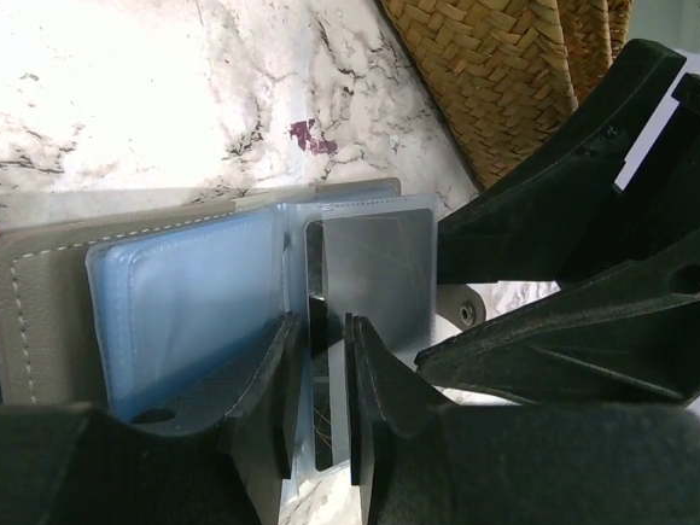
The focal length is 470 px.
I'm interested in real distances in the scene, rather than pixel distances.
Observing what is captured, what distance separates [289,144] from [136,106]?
0.052m

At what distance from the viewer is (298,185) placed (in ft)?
0.507

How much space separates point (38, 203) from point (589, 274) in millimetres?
193

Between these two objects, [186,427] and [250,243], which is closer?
[186,427]

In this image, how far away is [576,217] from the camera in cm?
19.5

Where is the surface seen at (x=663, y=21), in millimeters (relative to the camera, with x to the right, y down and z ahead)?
(279, -215, 422)

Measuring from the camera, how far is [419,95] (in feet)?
0.714

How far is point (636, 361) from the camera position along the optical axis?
0.488 feet

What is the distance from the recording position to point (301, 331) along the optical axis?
0.142 m

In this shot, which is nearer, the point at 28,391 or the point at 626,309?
the point at 28,391

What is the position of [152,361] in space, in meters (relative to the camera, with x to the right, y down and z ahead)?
(-0.039, 0.019, 0.092)

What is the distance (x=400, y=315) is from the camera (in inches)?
6.75

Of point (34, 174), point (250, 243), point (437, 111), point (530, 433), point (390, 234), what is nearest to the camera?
point (530, 433)

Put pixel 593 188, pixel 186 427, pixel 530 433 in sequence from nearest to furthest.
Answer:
pixel 530 433 < pixel 186 427 < pixel 593 188

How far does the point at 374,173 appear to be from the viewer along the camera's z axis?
0.631 ft

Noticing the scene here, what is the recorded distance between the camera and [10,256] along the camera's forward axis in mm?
77

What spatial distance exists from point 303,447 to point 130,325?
8.6cm

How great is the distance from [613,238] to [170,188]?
0.164 metres

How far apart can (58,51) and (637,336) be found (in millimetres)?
169

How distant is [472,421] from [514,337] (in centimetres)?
11.7

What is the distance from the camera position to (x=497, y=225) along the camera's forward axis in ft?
0.628

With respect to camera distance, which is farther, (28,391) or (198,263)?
(198,263)

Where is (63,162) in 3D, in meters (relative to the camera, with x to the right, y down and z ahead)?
(-0.058, -0.020, 0.094)
